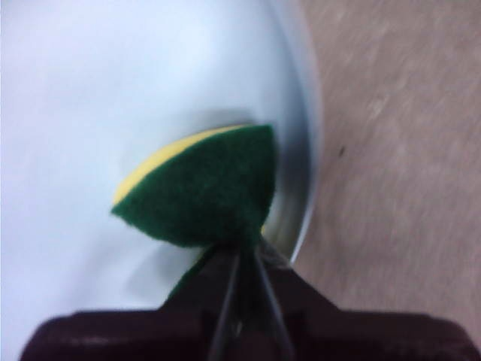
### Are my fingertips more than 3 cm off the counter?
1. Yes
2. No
1.

